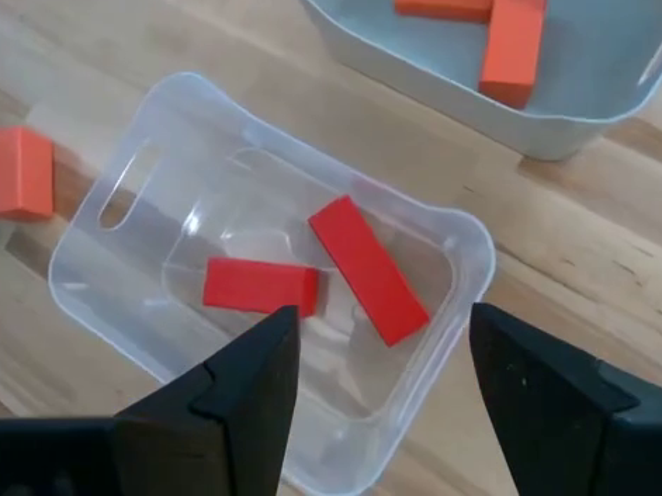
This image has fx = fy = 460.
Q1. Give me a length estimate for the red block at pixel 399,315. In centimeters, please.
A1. approximately 8.8 centimeters

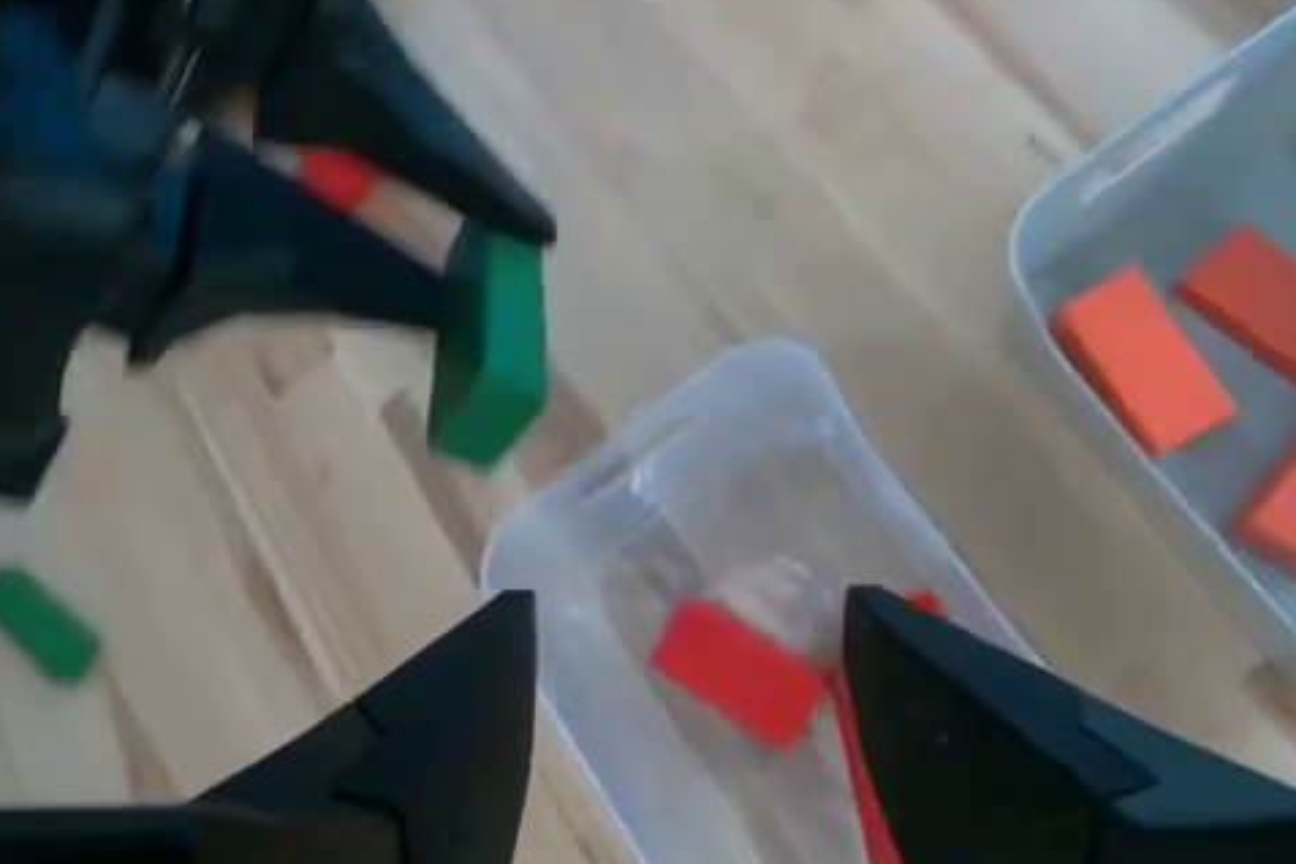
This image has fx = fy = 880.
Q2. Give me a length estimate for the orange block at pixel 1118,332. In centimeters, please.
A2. approximately 6.1 centimeters

